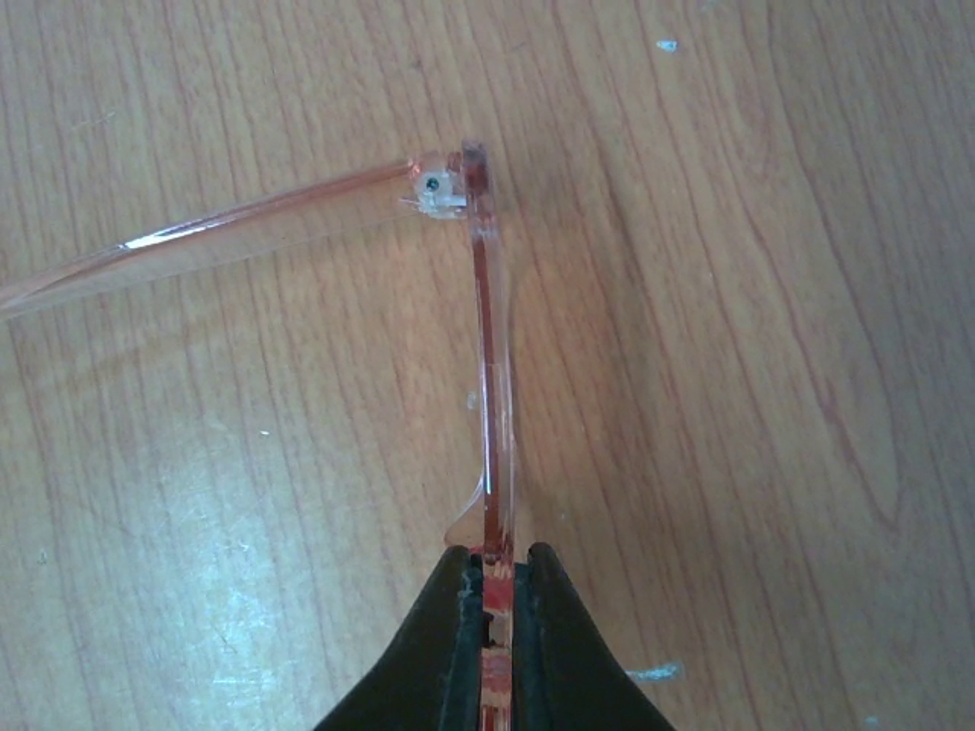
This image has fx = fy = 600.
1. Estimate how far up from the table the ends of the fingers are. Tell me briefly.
The drop is 2.4 cm.
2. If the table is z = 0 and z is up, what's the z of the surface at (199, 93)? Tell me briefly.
It's 0.0 cm up.
